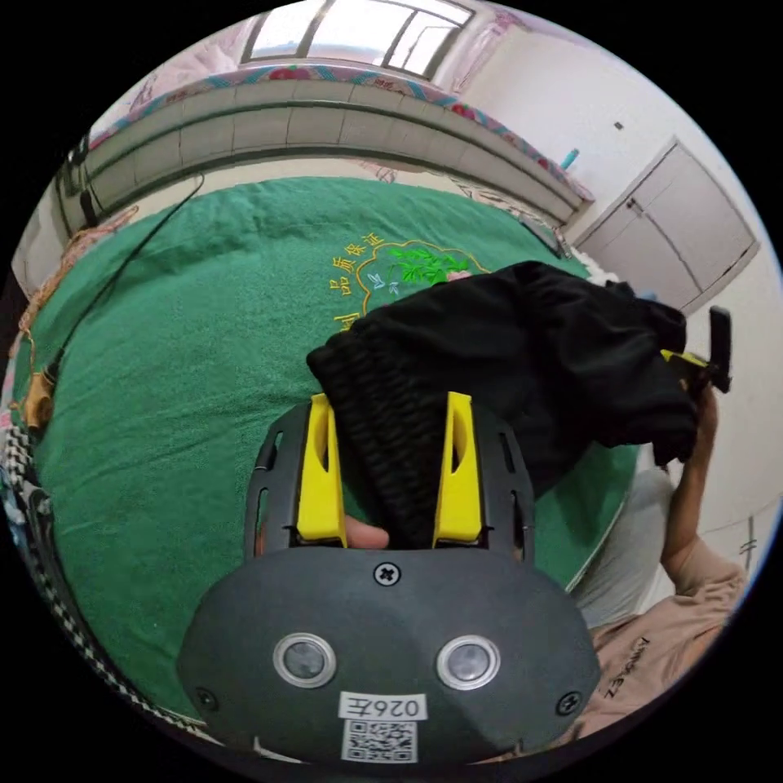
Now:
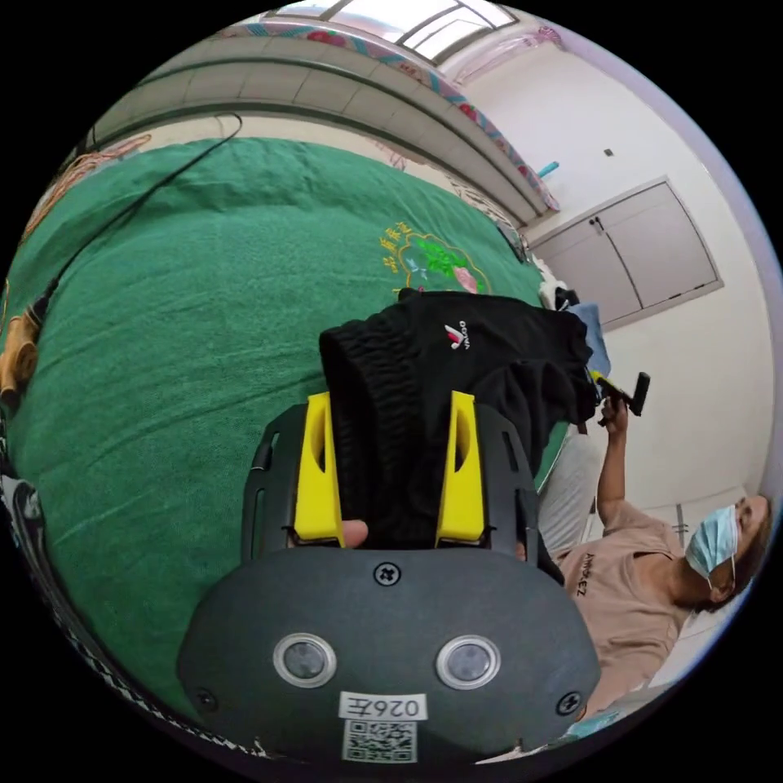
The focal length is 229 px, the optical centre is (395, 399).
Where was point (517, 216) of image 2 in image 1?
[554, 215]
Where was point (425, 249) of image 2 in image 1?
[401, 258]
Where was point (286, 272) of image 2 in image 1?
[205, 325]
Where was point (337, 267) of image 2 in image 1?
[261, 307]
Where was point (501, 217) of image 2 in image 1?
[529, 214]
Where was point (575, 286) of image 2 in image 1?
[627, 278]
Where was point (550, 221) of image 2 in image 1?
[589, 213]
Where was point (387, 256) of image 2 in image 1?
[338, 277]
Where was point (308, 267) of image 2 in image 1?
[228, 315]
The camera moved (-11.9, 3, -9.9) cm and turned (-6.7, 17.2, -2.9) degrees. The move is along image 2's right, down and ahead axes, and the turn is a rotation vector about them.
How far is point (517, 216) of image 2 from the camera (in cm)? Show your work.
Match in image 1: (554, 215)
Lens distortion: too large to triangulate
Depth by eye ≈ 169.3 cm
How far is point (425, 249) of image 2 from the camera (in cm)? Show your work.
Match in image 1: (401, 258)
Lens distortion: too large to triangulate
Depth by eye ≈ 36.2 cm
